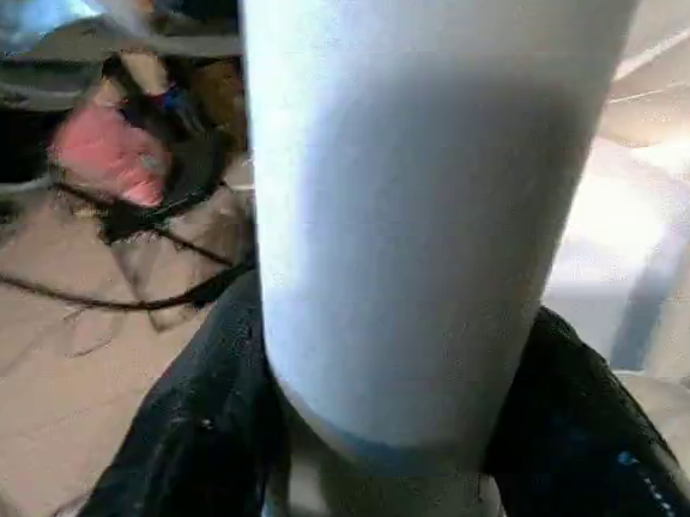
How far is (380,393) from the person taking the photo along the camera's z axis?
6.1 cm

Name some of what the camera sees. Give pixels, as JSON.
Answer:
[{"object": "leg", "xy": [437, 190]}]

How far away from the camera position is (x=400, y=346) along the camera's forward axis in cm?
5.7

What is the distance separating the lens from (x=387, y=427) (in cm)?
6.3

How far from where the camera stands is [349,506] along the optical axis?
7.1cm

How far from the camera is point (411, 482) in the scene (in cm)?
6.8

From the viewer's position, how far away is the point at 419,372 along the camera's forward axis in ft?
0.19
